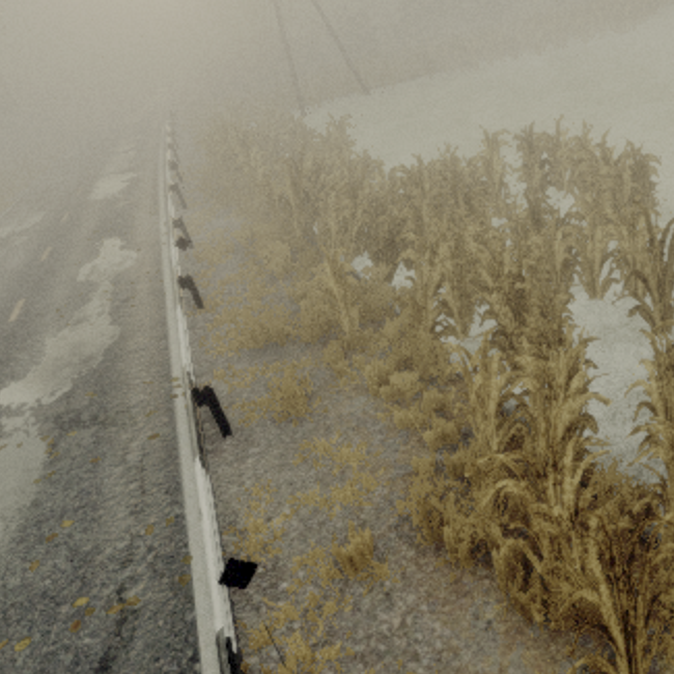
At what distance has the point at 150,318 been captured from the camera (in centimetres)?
1409

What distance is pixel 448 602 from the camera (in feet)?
19.7

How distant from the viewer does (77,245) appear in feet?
69.9

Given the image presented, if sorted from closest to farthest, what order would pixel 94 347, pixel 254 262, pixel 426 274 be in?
pixel 426 274 → pixel 94 347 → pixel 254 262

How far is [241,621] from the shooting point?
6553 millimetres

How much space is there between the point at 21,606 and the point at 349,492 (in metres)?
3.59

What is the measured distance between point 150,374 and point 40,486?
2765 mm

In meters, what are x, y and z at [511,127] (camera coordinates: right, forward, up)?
(6.24, 22.81, 7.47)

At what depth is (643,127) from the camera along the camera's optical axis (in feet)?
59.9

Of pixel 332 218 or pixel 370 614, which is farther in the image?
pixel 332 218

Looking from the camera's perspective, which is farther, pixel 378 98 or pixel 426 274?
pixel 378 98

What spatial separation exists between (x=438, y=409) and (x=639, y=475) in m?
2.60

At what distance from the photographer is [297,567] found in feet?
22.8

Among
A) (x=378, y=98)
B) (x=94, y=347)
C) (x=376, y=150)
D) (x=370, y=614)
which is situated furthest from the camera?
(x=378, y=98)

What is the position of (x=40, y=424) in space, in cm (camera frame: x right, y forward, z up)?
(-463, 1108, -135)

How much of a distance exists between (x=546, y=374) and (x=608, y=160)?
7.13 meters

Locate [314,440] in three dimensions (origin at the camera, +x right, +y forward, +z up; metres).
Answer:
(-0.26, 8.84, -1.34)

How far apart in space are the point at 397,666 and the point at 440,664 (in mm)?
375

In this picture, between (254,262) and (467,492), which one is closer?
(467,492)

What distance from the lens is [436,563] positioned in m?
6.37

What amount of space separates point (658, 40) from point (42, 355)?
2865cm
